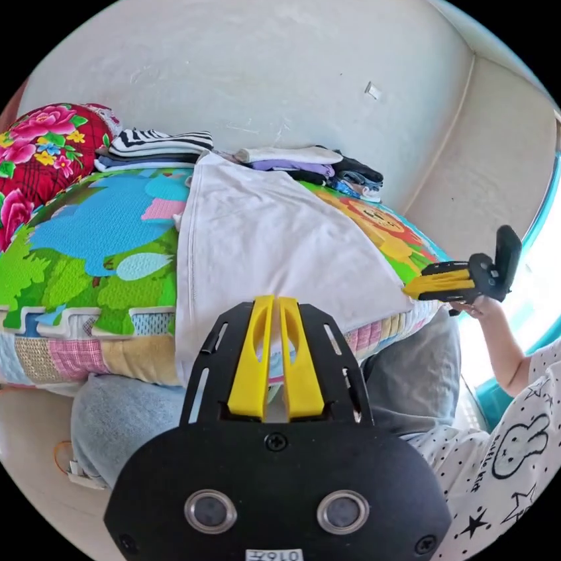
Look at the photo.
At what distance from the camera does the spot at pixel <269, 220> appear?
13.7 in
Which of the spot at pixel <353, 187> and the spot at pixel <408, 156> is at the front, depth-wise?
The spot at pixel <353, 187>
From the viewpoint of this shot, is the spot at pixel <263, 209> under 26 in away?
Yes
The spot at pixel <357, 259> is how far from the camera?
12.9 in
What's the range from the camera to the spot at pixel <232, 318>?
3.9 in
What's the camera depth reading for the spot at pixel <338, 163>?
33.3 in
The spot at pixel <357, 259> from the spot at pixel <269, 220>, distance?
7.2 in
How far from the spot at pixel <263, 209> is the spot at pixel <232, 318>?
12.8 in
